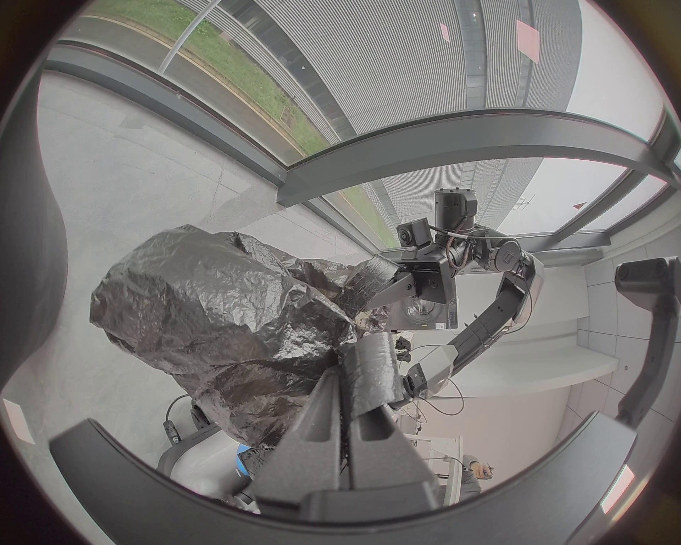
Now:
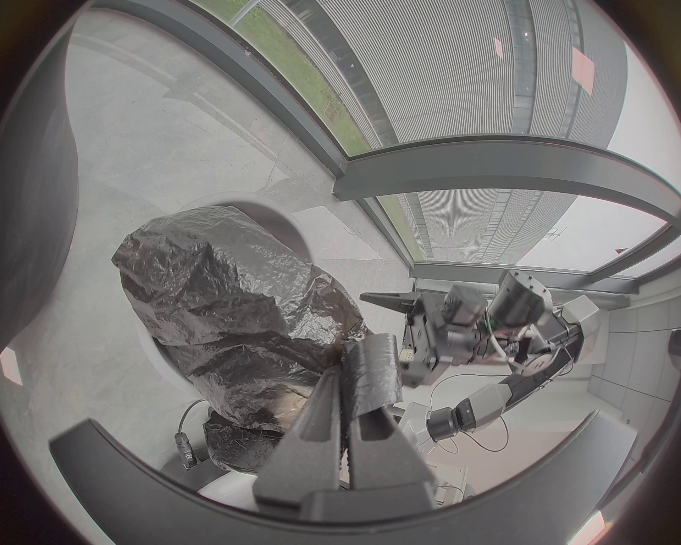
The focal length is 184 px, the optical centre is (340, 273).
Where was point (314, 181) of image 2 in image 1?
[256, 195]
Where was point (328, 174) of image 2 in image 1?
[270, 185]
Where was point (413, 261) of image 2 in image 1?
[379, 251]
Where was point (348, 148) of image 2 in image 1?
[286, 159]
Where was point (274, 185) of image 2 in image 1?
[219, 206]
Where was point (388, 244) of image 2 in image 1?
[347, 238]
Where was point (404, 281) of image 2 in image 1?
hidden
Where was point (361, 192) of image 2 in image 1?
[305, 195]
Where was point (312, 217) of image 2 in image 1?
[260, 228]
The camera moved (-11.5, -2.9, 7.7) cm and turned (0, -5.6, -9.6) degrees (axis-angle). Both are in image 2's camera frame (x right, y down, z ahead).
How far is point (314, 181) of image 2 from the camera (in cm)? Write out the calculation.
Match in image 1: (256, 195)
Lens distortion: too large to triangulate
Depth ≈ 59.0 cm
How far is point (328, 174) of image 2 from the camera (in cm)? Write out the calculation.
Match in image 1: (270, 185)
Lens distortion: too large to triangulate
Depth ≈ 65.2 cm
